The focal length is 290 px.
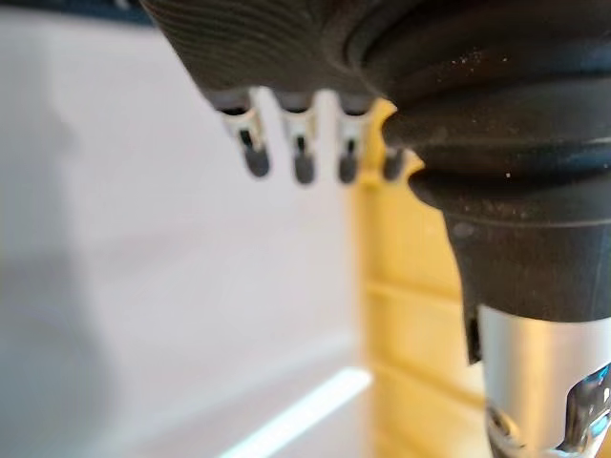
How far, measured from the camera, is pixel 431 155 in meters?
0.079

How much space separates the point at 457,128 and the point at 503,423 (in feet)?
0.383

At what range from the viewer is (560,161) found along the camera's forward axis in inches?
1.94

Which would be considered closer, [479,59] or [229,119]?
[479,59]

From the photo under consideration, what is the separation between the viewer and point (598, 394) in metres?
0.096

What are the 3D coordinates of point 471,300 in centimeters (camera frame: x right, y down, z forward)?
(5.1, 2.0, 9.4)

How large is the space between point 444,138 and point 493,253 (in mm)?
34

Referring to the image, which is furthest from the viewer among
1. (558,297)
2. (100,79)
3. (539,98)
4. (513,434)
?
(100,79)

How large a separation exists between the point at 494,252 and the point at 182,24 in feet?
0.318

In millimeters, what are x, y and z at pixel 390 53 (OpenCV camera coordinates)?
(16, -39, 62)

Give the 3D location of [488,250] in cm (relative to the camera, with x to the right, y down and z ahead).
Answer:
(4.7, 0.3, 7.8)

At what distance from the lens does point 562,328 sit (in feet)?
0.252

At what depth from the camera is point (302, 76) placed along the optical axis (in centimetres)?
8.4

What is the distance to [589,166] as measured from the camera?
48mm

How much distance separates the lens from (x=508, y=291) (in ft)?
0.262

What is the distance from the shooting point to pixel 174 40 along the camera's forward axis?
73mm

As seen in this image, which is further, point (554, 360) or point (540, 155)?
point (554, 360)

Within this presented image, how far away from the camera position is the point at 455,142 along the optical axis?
0.209 feet

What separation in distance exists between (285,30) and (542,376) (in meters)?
0.122

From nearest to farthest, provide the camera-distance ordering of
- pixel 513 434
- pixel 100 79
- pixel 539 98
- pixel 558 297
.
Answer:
pixel 539 98 < pixel 558 297 < pixel 513 434 < pixel 100 79

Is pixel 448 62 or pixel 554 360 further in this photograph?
pixel 554 360

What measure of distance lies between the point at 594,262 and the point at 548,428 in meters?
0.081
